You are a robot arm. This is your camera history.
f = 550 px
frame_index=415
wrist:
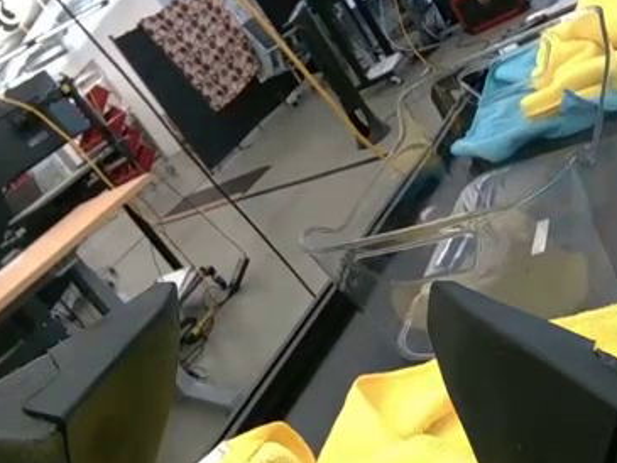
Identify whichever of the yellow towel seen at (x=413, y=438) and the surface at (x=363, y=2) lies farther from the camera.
the surface at (x=363, y=2)
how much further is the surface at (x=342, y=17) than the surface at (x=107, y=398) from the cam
approx. 366 cm
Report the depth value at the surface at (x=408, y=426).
approx. 30 cm
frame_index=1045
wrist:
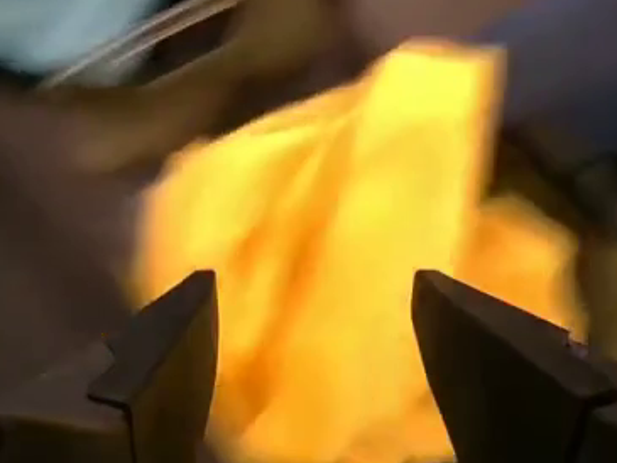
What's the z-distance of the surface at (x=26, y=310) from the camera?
approx. 30 cm
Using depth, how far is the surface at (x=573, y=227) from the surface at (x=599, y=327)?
approx. 6 cm
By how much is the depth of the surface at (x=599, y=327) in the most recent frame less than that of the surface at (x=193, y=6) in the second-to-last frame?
363 cm
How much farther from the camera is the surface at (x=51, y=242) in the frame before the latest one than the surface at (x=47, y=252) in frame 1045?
139 cm
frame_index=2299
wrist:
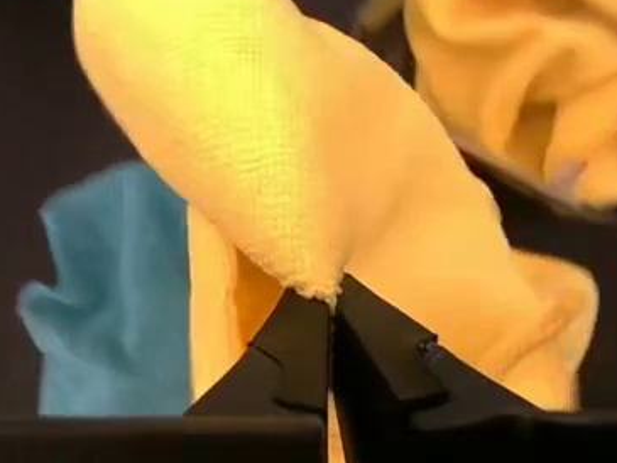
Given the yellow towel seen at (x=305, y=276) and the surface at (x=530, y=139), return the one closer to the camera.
the yellow towel seen at (x=305, y=276)
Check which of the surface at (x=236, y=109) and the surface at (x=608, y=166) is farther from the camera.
the surface at (x=608, y=166)
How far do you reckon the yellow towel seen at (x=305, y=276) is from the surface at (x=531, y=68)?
approx. 19 cm
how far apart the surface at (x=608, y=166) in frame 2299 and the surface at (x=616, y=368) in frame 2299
approx. 13 cm
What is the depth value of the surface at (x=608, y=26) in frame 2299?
approx. 23 cm
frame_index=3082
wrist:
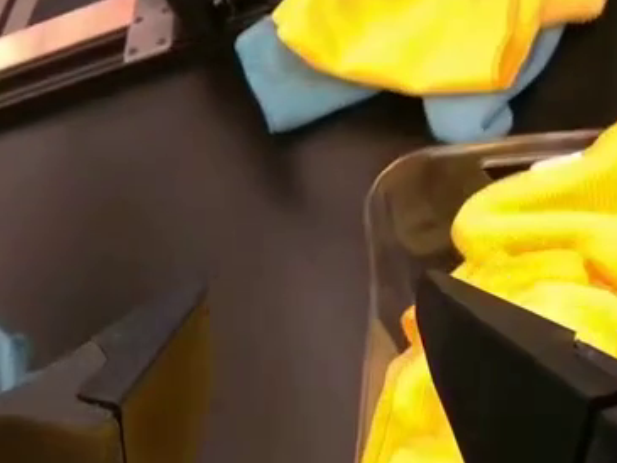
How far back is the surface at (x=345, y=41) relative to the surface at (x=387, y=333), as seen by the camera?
approx. 8 cm
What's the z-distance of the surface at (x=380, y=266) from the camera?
approx. 34 cm
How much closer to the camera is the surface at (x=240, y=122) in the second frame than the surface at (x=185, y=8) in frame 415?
355 cm
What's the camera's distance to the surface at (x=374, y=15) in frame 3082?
approx. 39 cm
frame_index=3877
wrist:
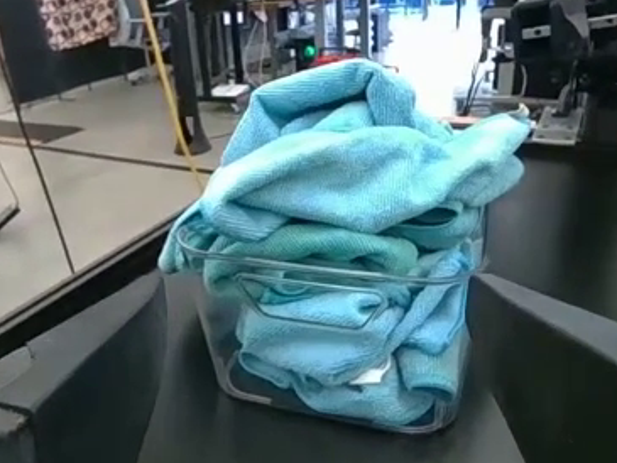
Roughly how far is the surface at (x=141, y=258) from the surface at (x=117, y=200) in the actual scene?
approx. 264 cm
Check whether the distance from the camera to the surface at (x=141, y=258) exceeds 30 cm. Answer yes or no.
yes
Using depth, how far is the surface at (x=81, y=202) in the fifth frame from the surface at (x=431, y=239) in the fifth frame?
approx. 296 cm
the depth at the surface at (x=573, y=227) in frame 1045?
approx. 33 cm
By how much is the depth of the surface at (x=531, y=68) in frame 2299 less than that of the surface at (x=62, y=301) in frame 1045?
6 cm
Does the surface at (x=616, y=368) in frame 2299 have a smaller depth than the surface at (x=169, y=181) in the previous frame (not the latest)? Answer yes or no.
yes
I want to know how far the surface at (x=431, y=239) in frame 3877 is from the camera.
approx. 32 cm
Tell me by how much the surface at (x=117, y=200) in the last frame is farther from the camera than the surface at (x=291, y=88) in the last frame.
approx. 263 cm
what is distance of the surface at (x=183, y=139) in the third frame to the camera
approx. 10 cm
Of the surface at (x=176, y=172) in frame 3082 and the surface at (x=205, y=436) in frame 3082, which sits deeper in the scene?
the surface at (x=176, y=172) in frame 3082
